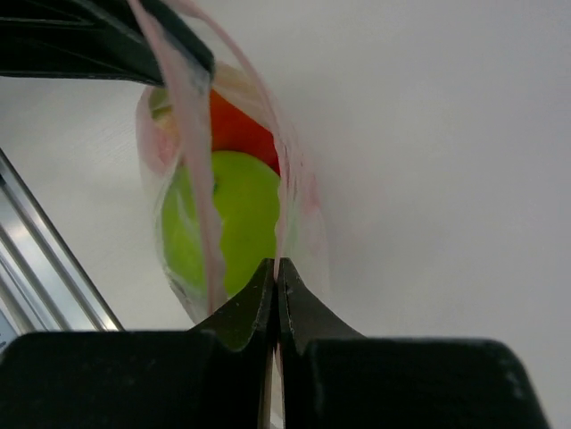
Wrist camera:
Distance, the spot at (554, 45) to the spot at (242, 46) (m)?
0.399 meters.

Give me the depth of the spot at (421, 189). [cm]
41.5 centimeters.

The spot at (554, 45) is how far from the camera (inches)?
17.5 inches.

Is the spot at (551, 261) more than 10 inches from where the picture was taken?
Yes.

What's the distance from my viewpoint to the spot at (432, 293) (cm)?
40.2 centimeters.

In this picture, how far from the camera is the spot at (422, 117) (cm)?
42.5 centimeters.

